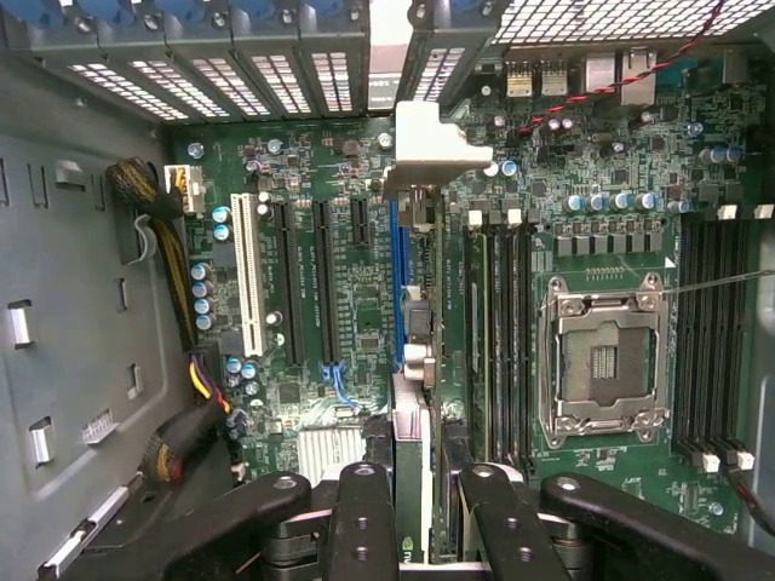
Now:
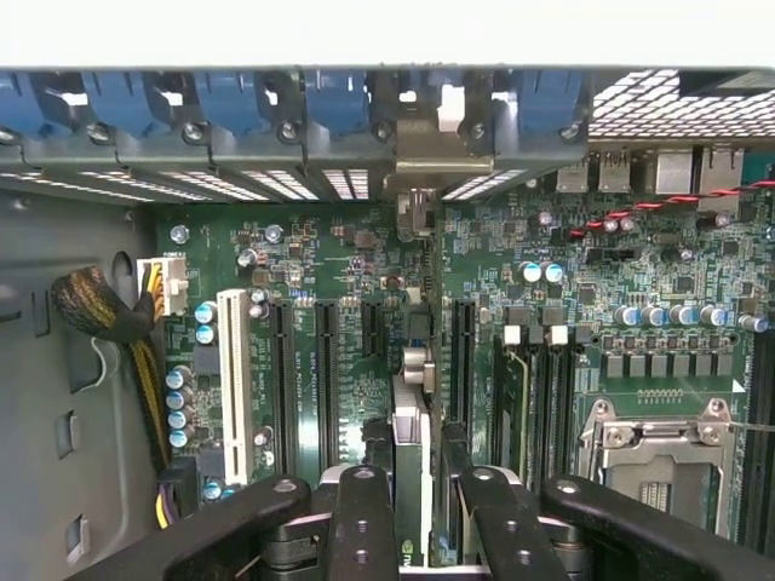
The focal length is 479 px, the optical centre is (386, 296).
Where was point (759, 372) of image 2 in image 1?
[686, 247]
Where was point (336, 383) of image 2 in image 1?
[332, 270]
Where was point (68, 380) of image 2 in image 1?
[119, 253]
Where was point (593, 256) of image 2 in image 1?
[541, 152]
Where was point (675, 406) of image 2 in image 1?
[617, 281]
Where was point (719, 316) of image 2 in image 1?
[649, 200]
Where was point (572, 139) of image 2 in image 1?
[489, 15]
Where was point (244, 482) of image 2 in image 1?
[259, 357]
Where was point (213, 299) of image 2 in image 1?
[227, 203]
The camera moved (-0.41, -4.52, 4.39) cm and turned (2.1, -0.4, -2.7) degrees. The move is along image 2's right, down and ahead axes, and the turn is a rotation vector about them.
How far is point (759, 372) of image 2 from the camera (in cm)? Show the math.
In image 1: (686, 247)
Lens distortion: small
Without the rotation = (686, 247) rotated by (-2.1, 0.4, 2.7) degrees = (691, 279)
Shift in y = 279 - 372 = -93 px
Pixels from centre = 279 - 296 = -17 px
Depth = (focal length * move down - pixels from centre * move ahead) / shift = (479 * (-4.52) - (-17) * 4.39) / (-93) = (-2165.08 - (-74.63)) / (-93) = -2090.45 / (-93) = 22.5 cm
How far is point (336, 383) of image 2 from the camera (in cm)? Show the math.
In image 1: (332, 270)
Lens distortion: small
Without the rotation = (332, 270) rotated by (-2.1, 0.4, 2.7) degrees = (336, 285)
Shift in y = 285 - 383 = -98 px
Pixels from centre = 285 - 296 = -11 px
Depth = (focal length * move down - pixels from centre * move ahead) / shift = (479 * (-4.52) - (-11) * 4.39) / (-98) = (-2165.08 - (-48.29)) / (-98) = -2116.79 / (-98) = 21.6 cm
